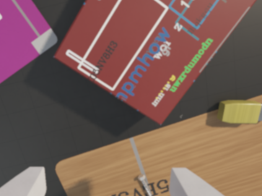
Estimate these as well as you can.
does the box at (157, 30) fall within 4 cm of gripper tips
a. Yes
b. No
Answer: b. No
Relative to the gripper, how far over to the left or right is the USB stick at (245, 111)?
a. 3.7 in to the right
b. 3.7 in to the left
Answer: a. 3.7 in to the right
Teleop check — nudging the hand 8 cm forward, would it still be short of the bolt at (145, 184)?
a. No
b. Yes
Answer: a. No
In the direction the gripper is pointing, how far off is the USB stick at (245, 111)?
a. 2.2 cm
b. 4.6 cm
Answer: b. 4.6 cm
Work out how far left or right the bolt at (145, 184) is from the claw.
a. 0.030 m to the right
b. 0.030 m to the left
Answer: a. 0.030 m to the right
